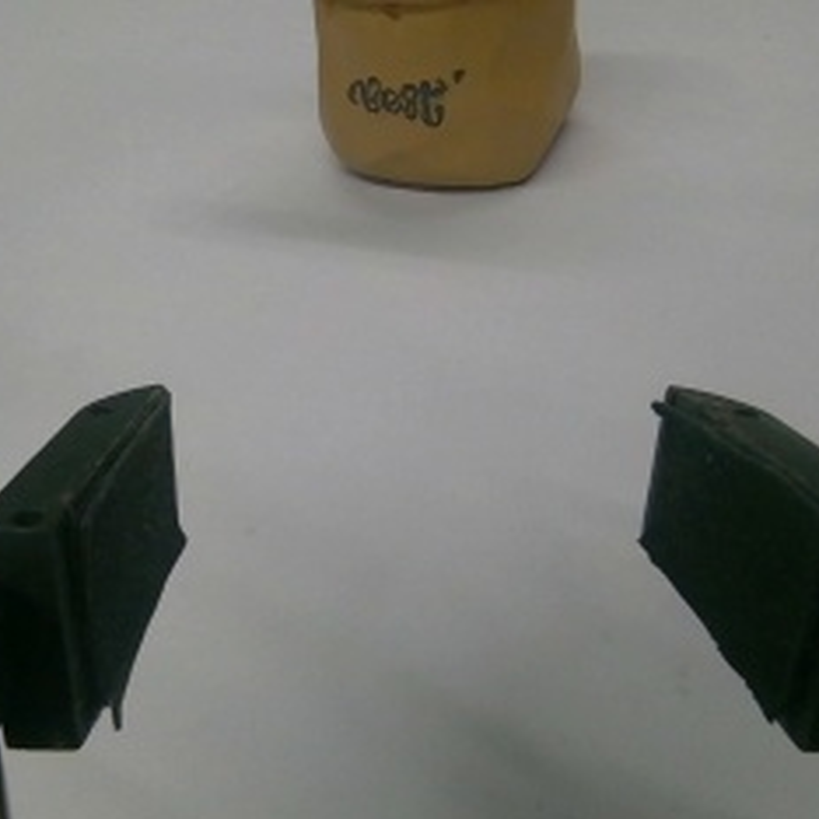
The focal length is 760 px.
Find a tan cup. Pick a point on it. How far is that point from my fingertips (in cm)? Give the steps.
Where the fingertips would meet: at (411, 464), depth ≈ 11.2 cm
Tan cup: at (449, 75), depth ≈ 20.9 cm
Ahead = object depth - fingertip depth = 20.9 - 11.2 = 9.7 cm
Right of the fingertips ≈ 1.8 cm
Down from the fingertips ≈ -10.2 cm
Straight-line distance = sqrt(ahead^2 + right^2 + down^2) = sqrt(9.7^2 + 1.8^2 + (-10.2)^2) = 14.2 cm
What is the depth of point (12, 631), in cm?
7.1
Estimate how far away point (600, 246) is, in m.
0.210
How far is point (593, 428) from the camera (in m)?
0.170
